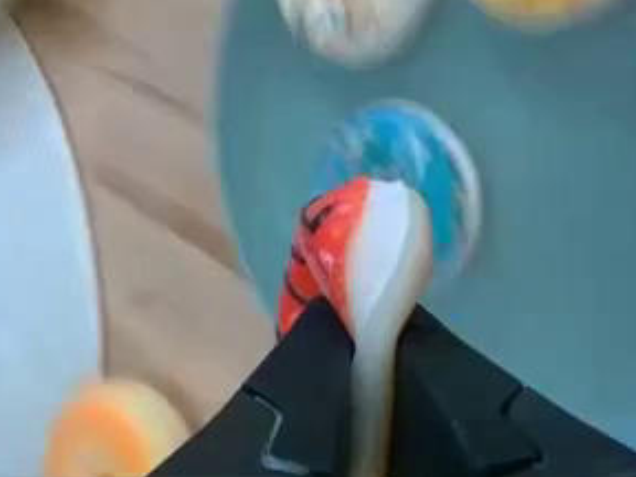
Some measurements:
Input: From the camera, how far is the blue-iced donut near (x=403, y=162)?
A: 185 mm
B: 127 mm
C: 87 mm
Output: A
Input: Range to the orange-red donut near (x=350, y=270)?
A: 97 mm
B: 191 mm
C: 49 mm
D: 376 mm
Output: A
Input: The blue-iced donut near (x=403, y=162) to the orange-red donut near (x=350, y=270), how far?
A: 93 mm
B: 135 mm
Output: A
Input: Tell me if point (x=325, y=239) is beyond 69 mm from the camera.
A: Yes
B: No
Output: A
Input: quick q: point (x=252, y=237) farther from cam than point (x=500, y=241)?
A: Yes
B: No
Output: A
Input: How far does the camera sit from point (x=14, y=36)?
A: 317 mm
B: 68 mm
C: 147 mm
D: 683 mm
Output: A
